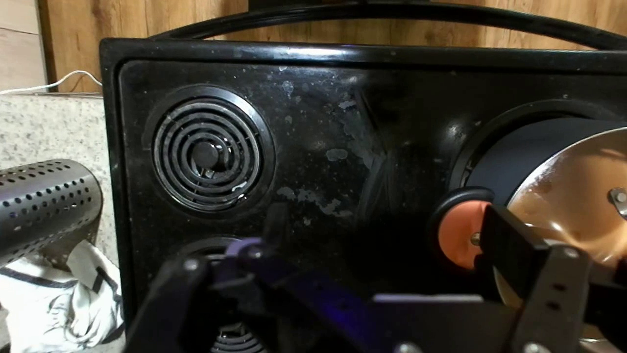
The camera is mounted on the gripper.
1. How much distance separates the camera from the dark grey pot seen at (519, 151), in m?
Roughly 0.363 m from the viewpoint.
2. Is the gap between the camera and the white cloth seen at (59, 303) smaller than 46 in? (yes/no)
Yes.
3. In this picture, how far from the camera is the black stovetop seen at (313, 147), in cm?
About 47.7 cm.
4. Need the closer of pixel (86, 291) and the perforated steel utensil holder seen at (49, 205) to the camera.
That would be the perforated steel utensil holder seen at (49, 205).
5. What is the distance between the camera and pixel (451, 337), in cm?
It's roughly 8.3 cm from the lens.
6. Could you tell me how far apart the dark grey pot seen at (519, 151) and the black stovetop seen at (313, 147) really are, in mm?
That's roughly 238 mm.
